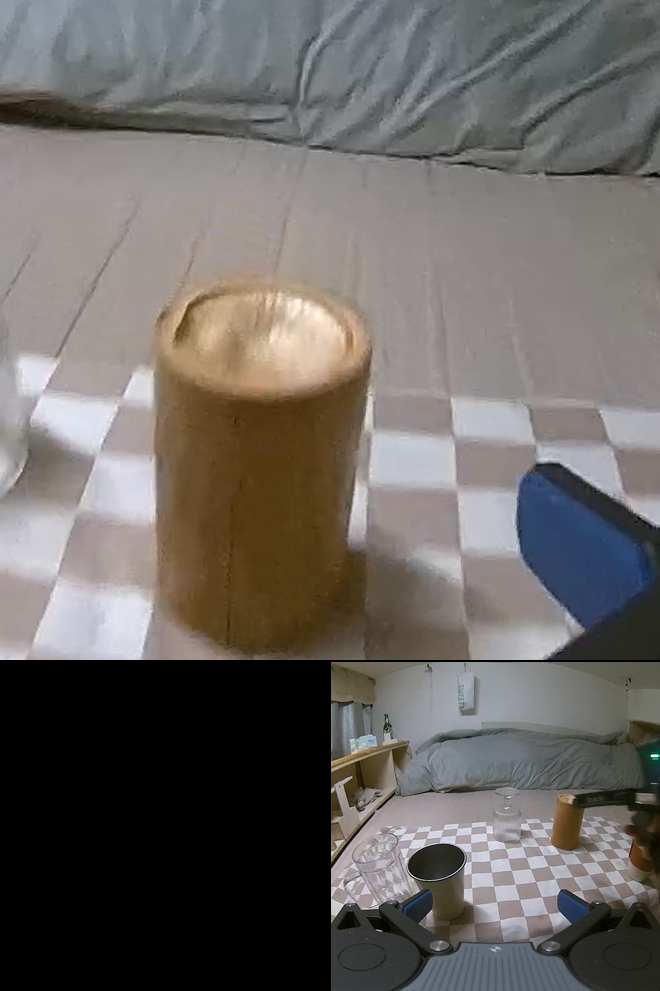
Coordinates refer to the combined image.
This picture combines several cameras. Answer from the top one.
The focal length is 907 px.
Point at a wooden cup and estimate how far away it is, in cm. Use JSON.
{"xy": [259, 477], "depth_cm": 26.6}
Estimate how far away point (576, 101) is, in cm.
94.5
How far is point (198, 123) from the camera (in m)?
0.971
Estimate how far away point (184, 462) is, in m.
0.277
